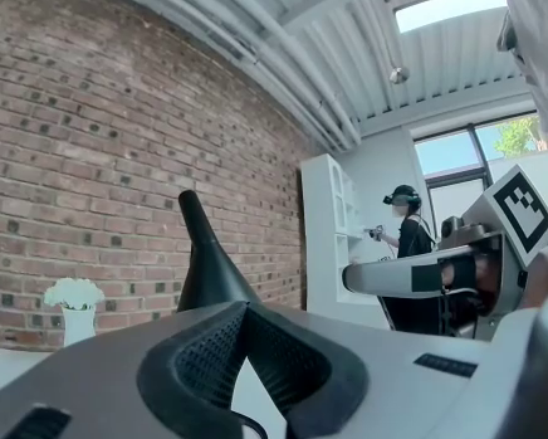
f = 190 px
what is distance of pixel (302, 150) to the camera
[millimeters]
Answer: 1891 mm
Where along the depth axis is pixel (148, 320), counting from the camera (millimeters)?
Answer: 588 mm
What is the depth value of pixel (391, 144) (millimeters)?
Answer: 2331 mm
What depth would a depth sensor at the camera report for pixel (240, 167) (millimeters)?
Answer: 1107 mm
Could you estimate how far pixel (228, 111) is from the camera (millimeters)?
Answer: 1069 mm
